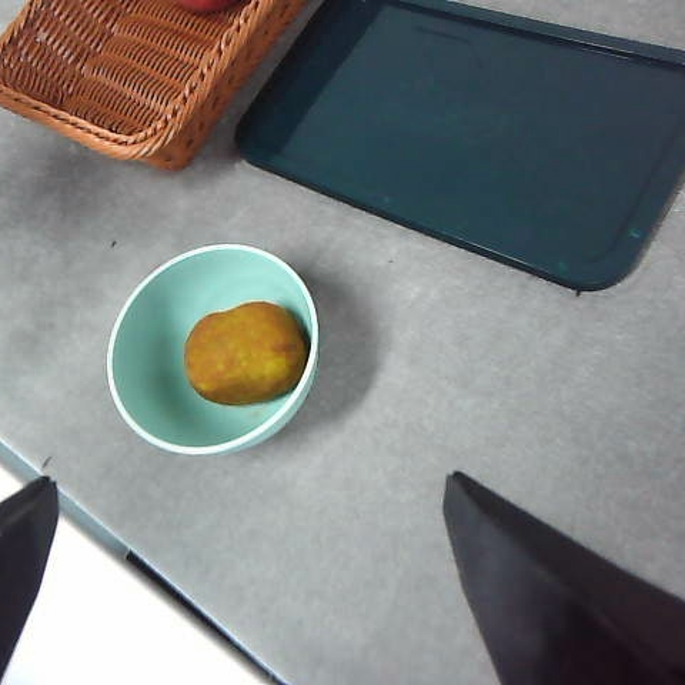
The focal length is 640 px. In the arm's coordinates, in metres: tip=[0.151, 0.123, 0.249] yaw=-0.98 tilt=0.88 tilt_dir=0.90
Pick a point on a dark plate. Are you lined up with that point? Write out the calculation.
Dark plate: at (468, 129)
Going straight down, the gripper lands at: (408, 597)
Gap right in the picture ≈ 0.065 m
Gap up in the picture ≈ 0.271 m
Picture right, in the arm's axes = (cos(yaw), sin(yaw)) = (cos(-0.98), sin(-0.98)) = (0.557, -0.830)
Picture up, in the arm's axes = (-sin(yaw), cos(yaw)) = (0.830, 0.557)
Move = gap right · picture right + gap up · picture up = 0.065 · (0.557, -0.830) + 0.271 · (0.830, 0.557) = (0.261, 0.097) m
Goal = tip + move = (0.151, 0.123) + (0.261, 0.097) = (0.412, 0.220) m
Distance to move = √(0.261² + 0.097²) = 0.278 m
Lined up (within 0.02 m)? 0.278 ≥ 0.02, so no
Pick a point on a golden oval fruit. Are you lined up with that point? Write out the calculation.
Golden oval fruit: at (243, 353)
Going straight down, the gripper lands at: (408, 597)
Gap right in the picture ≈ -0.070 m
Gap up in the picture ≈ 0.119 m
Picture right, in the arm's axes = (cos(yaw), sin(yaw)) = (cos(-0.98), sin(-0.98)) = (0.557, -0.830)
Picture up, in the arm's axes = (-sin(yaw), cos(yaw)) = (0.830, 0.557)
Move = gap right · picture right + gap up · picture up = -0.070 · (0.557, -0.830) + 0.119 · (0.830, 0.557) = (0.060, 0.124) m
Goal = tip + move = (0.151, 0.123) + (0.060, 0.124) = (0.211, 0.247) m
Distance to move = √(0.060² + 0.124²) = 0.138 m
Lined up (within 0.02 m)? 0.138 ≥ 0.02, so no
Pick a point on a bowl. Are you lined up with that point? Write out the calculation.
Bowl: at (147, 364)
Going straight down, the gripper lands at: (408, 597)
Gap right in the picture ≈ -0.134 m
Gap up in the picture ≈ 0.126 m
Picture right, in the arm's axes = (cos(yaw), sin(yaw)) = (cos(-0.98), sin(-0.98)) = (0.557, -0.830)
Picture up, in the arm's axes = (-sin(yaw), cos(yaw)) = (0.830, 0.557)
Move = gap right · picture right + gap up · picture up = -0.134 · (0.557, -0.830) + 0.126 · (0.830, 0.557) = (0.030, 0.181) m
Goal = tip + move = (0.151, 0.123) + (0.030, 0.181) = (0.181, 0.304) m
Distance to move = √(0.030² + 0.181²) = 0.183 m
Lined up (within 0.02 m)? 0.183 ≥ 0.02, so no
